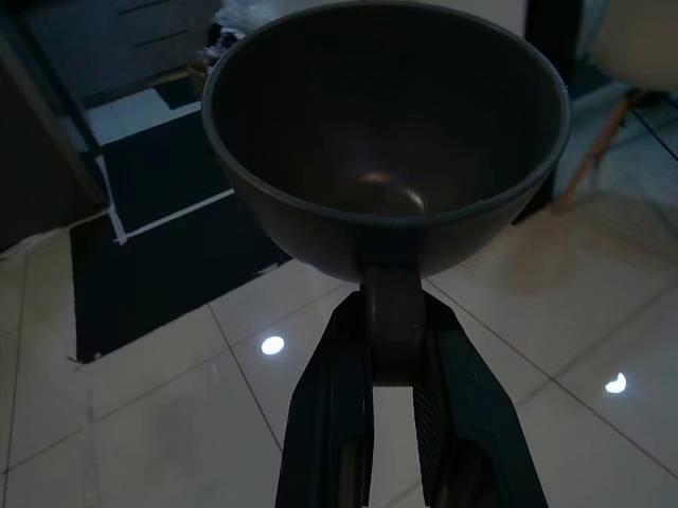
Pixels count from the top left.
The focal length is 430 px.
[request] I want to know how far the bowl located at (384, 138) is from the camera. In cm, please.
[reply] 16.0 cm
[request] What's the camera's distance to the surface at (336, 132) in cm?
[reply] 16.0 cm
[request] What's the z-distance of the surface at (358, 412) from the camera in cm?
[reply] 6.8 cm
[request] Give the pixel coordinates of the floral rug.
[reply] can't see any floral rug
